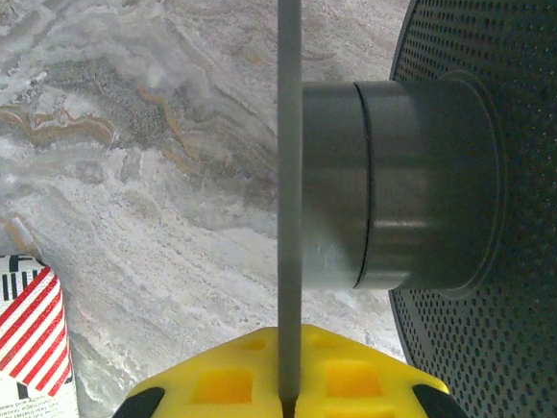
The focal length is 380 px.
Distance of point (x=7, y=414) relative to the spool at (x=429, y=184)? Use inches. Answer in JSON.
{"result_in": 9.9}

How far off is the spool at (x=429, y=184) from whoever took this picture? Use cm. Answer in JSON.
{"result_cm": 10.3}

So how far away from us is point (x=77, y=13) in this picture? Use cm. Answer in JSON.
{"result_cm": 24.4}

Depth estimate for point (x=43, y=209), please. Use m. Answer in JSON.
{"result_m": 0.244}

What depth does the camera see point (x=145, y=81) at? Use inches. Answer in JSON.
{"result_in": 9.7}

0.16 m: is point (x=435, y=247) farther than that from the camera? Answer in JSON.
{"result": false}

